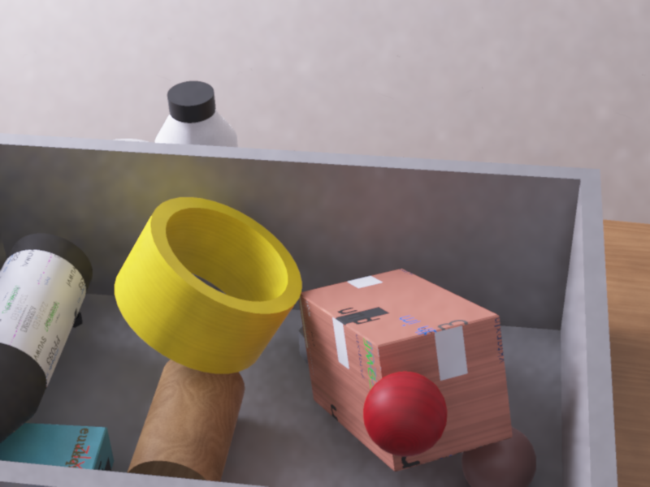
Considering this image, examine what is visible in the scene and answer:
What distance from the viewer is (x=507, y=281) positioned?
0.73 meters

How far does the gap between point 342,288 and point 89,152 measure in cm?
17.3

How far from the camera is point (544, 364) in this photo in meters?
0.72

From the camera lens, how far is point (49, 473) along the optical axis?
1.694 ft

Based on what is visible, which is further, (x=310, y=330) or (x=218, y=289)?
(x=218, y=289)

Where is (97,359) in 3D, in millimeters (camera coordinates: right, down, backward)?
(-141, 72, -737)

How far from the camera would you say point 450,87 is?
1.12 meters

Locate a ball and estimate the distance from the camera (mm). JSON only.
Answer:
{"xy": [405, 414], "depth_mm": 543}

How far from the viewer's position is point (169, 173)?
2.335ft

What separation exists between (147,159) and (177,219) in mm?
50

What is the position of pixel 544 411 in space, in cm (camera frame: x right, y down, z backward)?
(12.8, 9.8, -69.3)

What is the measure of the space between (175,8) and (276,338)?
48.1 centimetres

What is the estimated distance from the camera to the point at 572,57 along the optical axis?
3.516ft

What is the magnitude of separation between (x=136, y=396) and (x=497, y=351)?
23.2 centimetres

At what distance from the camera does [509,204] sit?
690 mm

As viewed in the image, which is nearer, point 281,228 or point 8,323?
point 8,323

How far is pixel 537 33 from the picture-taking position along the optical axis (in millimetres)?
1064

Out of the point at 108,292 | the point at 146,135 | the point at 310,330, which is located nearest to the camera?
the point at 310,330
